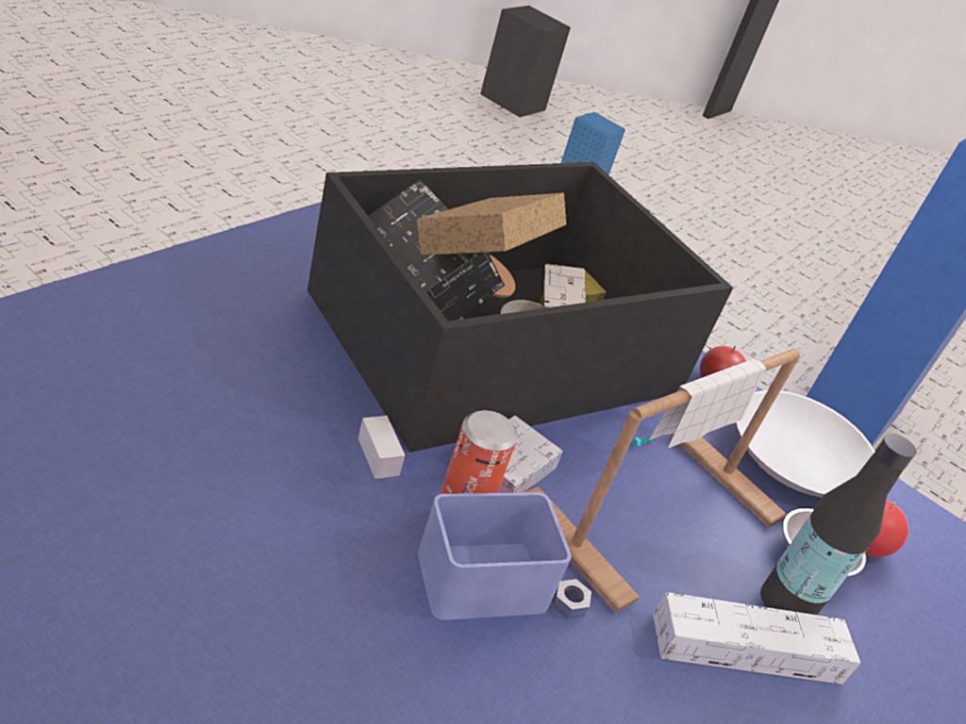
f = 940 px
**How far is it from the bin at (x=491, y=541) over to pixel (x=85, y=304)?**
About 539 mm.

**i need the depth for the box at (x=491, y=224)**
About 962 mm.

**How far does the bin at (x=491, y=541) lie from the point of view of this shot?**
About 933 mm.

